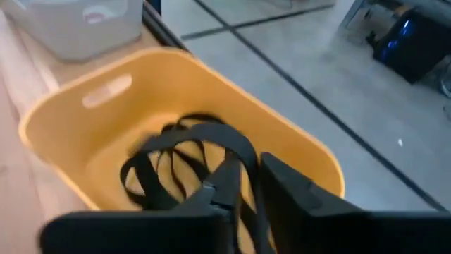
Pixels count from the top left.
to get to the white basket near (80, 27), which way does the gripper go and how far on each axis
Give it in cm. Number only. Use signs: + is right and up and forward. Answer: (-18.0, +7.0, +19.4)
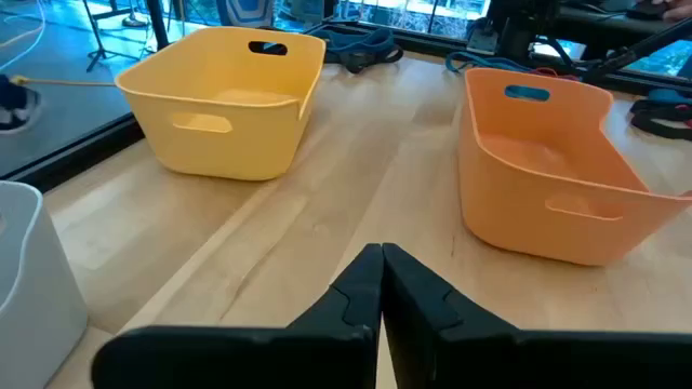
to get to the white basket near (44, 317), which way does the gripper go and how far on each axis
Give it in cm. Number only. Positive means right and up and forward. Answer: (-13.8, -4.2, +2.3)
